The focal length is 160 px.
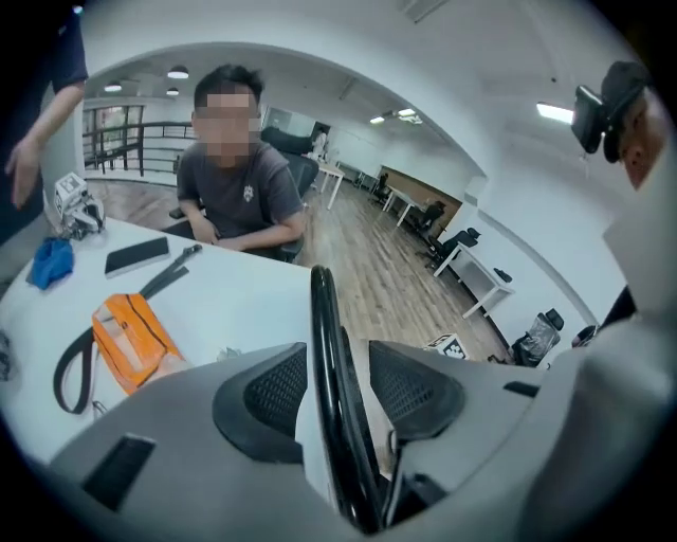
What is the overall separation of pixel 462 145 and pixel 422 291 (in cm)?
249.2

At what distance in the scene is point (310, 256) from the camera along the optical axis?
1.741 meters

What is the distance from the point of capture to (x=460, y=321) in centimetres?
193.0

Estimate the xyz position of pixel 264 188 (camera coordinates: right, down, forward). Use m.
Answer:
(-0.253, -0.275, 0.500)

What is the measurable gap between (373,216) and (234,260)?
405.4cm

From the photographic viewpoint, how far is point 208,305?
24.8cm

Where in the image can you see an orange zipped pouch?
[131, 340]

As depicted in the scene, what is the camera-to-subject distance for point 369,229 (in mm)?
3118

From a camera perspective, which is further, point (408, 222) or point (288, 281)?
point (408, 222)

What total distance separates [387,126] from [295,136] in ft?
21.992

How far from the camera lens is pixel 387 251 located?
8.721ft

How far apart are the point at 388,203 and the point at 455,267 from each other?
2990 mm

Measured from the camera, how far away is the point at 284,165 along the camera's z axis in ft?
1.582

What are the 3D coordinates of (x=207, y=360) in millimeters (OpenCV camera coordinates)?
(-199, 143, 186)

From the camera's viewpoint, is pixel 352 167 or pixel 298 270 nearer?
pixel 298 270

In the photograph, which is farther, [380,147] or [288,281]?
[380,147]

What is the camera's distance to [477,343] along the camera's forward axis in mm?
1672

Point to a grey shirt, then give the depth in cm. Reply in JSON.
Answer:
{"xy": [238, 195], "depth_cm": 50.2}

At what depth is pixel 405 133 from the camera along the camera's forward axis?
4813 mm
